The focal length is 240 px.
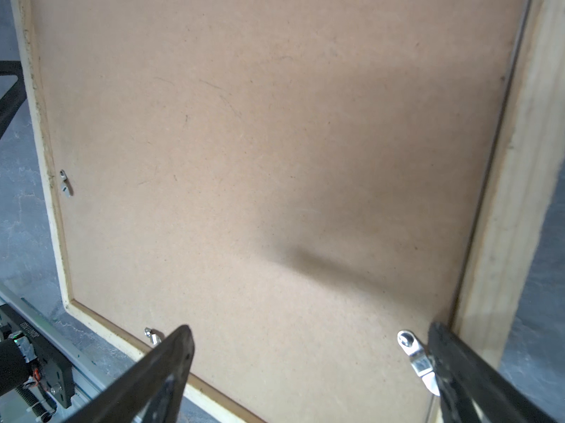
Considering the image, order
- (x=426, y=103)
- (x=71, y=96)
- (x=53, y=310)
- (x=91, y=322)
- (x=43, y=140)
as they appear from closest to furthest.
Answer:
1. (x=426, y=103)
2. (x=71, y=96)
3. (x=43, y=140)
4. (x=91, y=322)
5. (x=53, y=310)

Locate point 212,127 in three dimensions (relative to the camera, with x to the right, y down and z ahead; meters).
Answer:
(-0.038, -0.044, 0.137)

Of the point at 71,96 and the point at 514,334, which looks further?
the point at 71,96

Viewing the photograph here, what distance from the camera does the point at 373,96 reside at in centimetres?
9.1

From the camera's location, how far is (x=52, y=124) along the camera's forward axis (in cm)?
23.4

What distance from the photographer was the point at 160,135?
0.527ft

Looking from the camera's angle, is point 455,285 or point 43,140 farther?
point 43,140

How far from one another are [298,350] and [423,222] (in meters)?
0.098

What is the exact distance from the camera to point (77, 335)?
0.327m

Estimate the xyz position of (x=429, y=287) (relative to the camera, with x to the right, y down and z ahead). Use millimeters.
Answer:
(62, 30, 95)

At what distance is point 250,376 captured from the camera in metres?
0.167

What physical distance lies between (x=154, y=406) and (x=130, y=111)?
160 millimetres

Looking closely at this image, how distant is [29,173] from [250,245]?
0.305 metres

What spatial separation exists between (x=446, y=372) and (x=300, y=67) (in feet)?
0.405

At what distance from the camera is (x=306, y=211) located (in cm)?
11.8

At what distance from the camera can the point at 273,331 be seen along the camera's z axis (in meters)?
0.146

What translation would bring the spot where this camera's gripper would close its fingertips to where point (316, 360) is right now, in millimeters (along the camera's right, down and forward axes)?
(9, 31, 40)

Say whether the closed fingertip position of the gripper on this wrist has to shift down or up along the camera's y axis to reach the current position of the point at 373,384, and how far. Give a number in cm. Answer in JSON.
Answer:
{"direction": "down", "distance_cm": 3.5}

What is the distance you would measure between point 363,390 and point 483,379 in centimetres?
7.7

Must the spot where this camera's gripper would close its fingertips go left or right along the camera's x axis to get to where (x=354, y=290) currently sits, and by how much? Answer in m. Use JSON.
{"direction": "right", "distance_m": 0.025}

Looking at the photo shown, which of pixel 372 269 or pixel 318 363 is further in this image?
pixel 318 363

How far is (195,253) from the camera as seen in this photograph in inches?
6.61

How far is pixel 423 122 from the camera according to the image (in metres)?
0.084

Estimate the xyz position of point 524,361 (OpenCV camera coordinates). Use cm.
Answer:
(9.9, 5.8, 8.9)

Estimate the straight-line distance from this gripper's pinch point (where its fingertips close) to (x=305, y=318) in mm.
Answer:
38

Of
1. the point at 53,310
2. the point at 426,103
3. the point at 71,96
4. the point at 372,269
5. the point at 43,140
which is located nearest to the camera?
the point at 426,103
